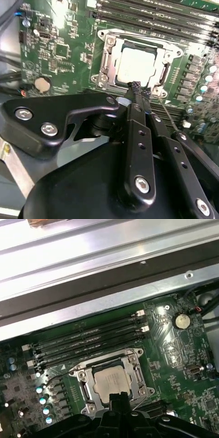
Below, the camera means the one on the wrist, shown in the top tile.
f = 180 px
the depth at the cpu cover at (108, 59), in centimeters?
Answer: Close to 21.8 centimeters.
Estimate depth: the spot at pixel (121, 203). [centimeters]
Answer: Somewhere near 6.0 centimeters.
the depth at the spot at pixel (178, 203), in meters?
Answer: Looks like 0.067 meters.
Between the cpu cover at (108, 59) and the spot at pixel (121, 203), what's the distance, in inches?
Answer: Roughly 7.2 inches.
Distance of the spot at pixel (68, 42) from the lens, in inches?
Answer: Its depth is about 8.6 inches.
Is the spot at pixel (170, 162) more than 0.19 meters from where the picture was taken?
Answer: Nope.
